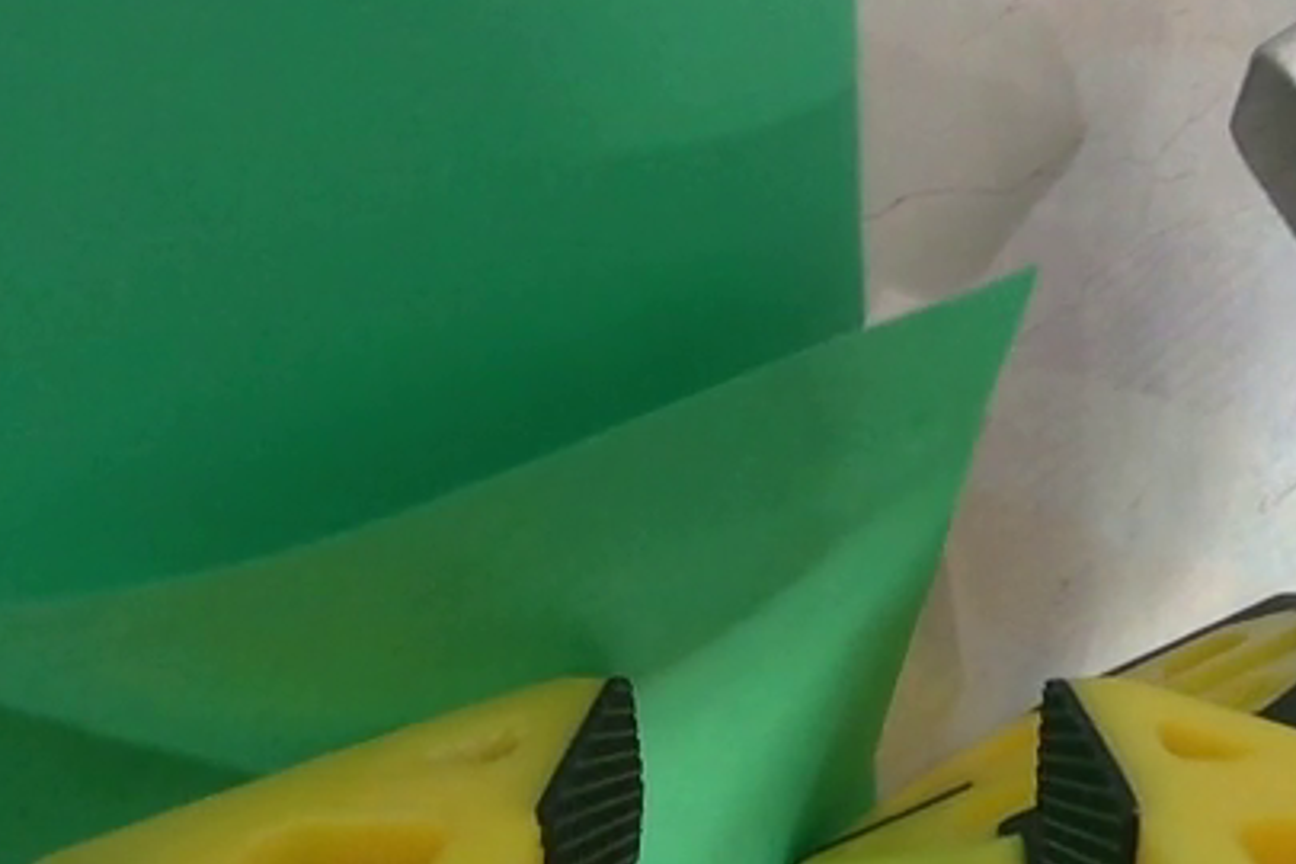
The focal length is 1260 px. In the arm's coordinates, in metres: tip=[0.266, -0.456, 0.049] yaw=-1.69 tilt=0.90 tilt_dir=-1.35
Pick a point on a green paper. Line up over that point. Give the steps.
Green paper: at (734, 548)
Where the gripper would land: (599, 633)
Gap right in the picture ≈ 0.016 m
Gap up in the picture ≈ 0.003 m
Picture right, in the arm's axes = (cos(yaw), sin(yaw)) = (cos(-1.69), sin(-1.69)) = (-0.119, -0.993)
Picture up, in the arm's axes = (-sin(yaw), cos(yaw)) = (0.993, -0.119)
Move = gap right * picture right + gap up * picture up = 0.016 * (-0.119, -0.993) + 0.003 * (0.993, -0.119) = (0.001, -0.016) m
New position = tip + move = (0.266, -0.456) + (0.001, -0.016) = (0.267, -0.472) m
Distance to move = sqrt(0.001^2 + (-0.016)^2) = 0.016 m
Lined up before the move (within 0.02 m)? 0.016 < 0.02, so yes
